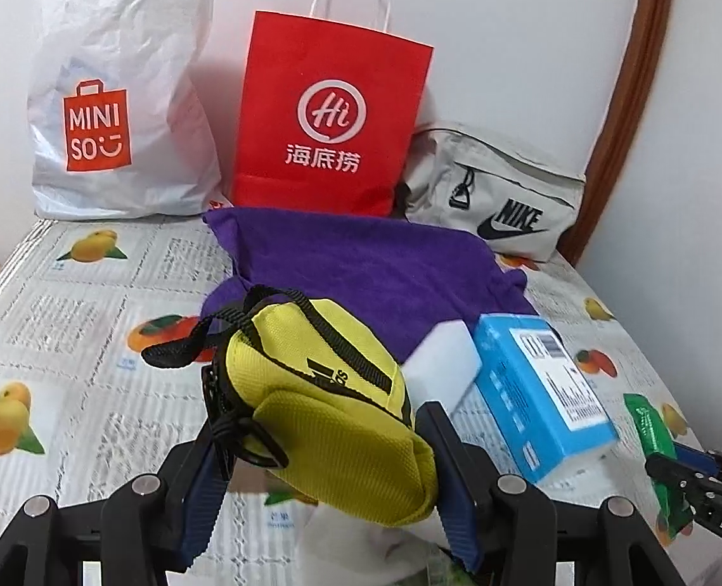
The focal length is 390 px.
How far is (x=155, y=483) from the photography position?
6.7 centimetres

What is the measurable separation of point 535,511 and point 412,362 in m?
0.238

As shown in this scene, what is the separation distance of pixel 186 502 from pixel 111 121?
407 millimetres

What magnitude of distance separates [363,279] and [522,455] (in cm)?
25.5

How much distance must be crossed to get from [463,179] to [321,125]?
227mm

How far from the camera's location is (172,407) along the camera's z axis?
0.252m

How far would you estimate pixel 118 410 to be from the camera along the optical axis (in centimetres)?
23.4

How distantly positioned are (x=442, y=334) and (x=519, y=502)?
0.257m

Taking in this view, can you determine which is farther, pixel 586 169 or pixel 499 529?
pixel 586 169

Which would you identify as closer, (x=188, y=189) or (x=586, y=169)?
(x=188, y=189)

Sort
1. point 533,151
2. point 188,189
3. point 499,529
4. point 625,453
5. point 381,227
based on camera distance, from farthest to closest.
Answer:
point 533,151 → point 381,227 → point 188,189 → point 625,453 → point 499,529

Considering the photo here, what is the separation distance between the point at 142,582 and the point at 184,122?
1.458 feet

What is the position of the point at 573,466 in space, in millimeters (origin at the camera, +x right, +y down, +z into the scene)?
(182, 142, 269)

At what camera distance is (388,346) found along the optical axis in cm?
33.5

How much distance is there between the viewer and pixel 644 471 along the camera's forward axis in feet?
1.027

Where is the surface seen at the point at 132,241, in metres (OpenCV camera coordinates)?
(-0.261, -0.062, 0.392)

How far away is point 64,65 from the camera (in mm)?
269

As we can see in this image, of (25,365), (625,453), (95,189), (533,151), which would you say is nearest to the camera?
(25,365)

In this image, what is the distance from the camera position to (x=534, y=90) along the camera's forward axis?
2.022ft

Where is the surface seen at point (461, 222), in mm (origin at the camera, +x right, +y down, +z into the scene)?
(152, -107, 572)

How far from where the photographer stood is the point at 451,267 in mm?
519

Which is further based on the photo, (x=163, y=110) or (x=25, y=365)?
(x=163, y=110)

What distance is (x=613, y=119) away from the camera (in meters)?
0.652
